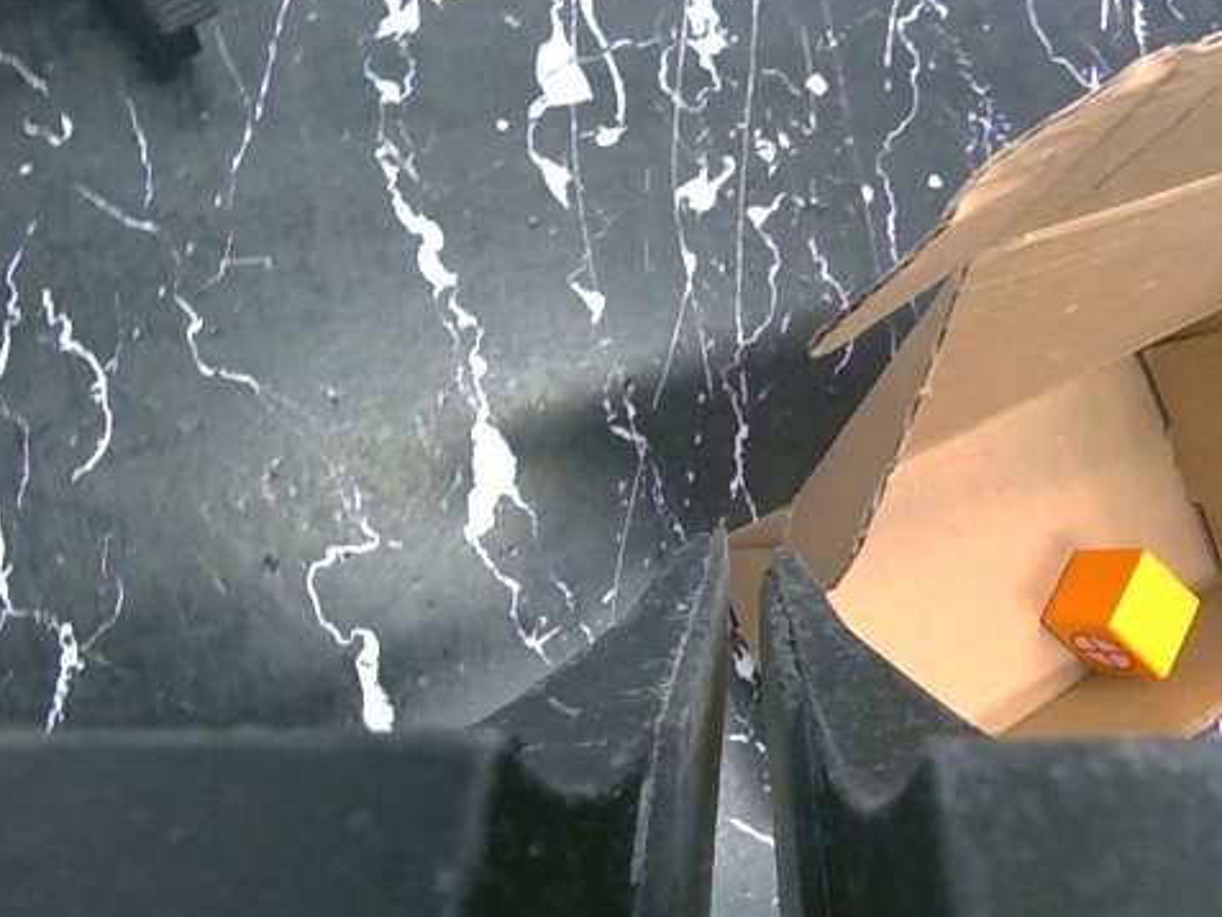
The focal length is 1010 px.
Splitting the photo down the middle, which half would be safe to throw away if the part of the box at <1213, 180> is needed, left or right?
Left.
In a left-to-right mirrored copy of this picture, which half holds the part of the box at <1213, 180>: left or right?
Left.
